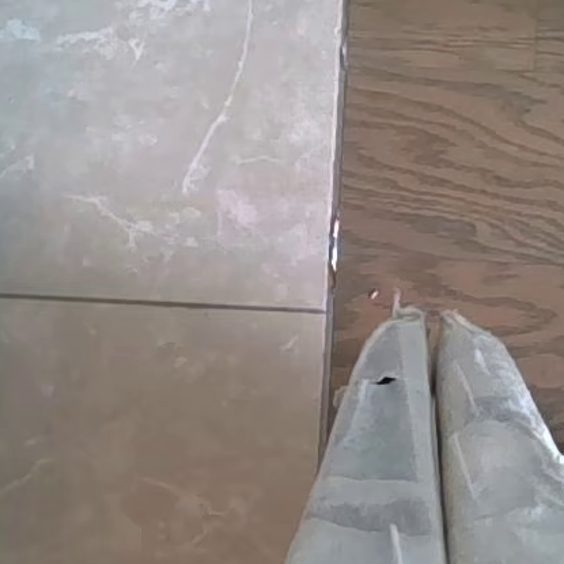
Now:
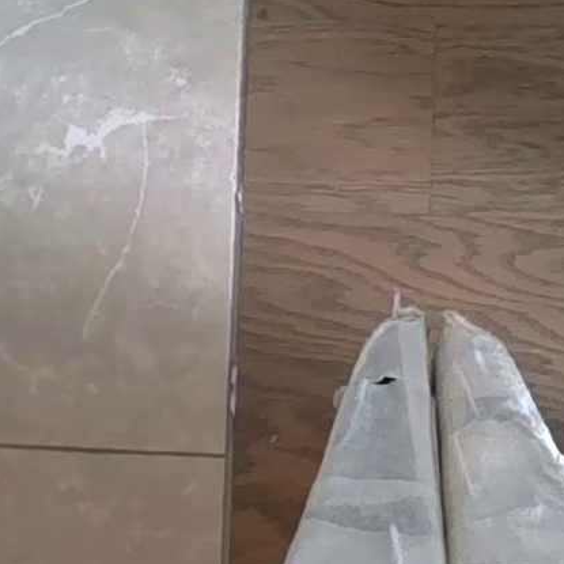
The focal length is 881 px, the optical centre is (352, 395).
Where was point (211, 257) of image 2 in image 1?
[314, 111]
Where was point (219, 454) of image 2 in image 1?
[319, 310]
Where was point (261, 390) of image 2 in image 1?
[362, 246]
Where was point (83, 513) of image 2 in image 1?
[182, 367]
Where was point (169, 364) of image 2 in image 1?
[270, 219]
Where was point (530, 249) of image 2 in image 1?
out of view
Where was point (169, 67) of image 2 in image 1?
out of view
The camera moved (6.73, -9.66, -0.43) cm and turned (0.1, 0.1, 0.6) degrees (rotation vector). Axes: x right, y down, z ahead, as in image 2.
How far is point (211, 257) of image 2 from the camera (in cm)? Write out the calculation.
Same point in image 1: (314, 111)
Lens distortion: small
With the camera's turn undone = (314, 111) rotated by (-0.1, -0.1, -0.6) degrees = (310, 113)
Disparity in y = 113 - 257 = -144 px
Pixels from centre = 113 - 395 = -282 px
Depth = (focal length * move down - pixels from centre * move ahead) / disparity = (881 * (-9.66) - (-282) * (-0.43)) / (-144) = (-8510.46 - 121.26) / (-144) = -8631.72 / (-144) = 59.9 cm
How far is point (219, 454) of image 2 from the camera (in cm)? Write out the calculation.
Same point in image 1: (319, 310)
Lens distortion: small
With the camera's turn undone = (319, 310) rotated by (-0.1, -0.1, -0.6) degrees = (317, 312)
Disparity in y = 312 - 454 = -142 px
Pixels from centre = 312 - 395 = -83 px
Depth = (focal length * move down - pixels from centre * move ahead) / disparity = (881 * (-9.66) - (-83) * (-0.43)) / (-142) = (-8510.46 - 35.69) / (-142) = -8546.15 / (-142) = 60.2 cm
